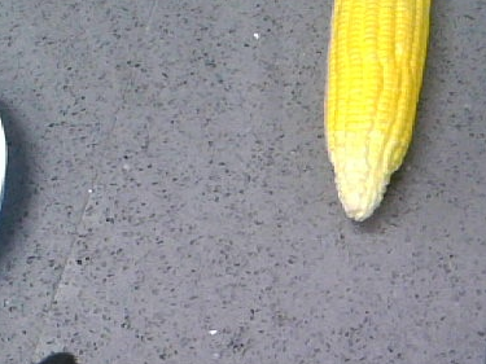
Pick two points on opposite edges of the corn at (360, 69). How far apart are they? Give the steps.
True span ≈ 4.5 cm
Opposite edges: (328, 66), (421, 75)
Apparent span = √((421 - 328)² + (75 - 66)²) = 93 px
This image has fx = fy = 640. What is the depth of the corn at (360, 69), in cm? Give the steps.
Depth = focal length · true span / apparent span = 640 · 4.5 / 93 = 31.0 cm
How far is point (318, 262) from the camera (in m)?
0.292
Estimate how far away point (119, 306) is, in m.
0.281
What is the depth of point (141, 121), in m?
0.335
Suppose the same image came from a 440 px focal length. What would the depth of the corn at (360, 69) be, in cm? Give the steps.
Depth = focal length · true span / apparent span = 440 · 4.5 / 93 = 21.3 cm
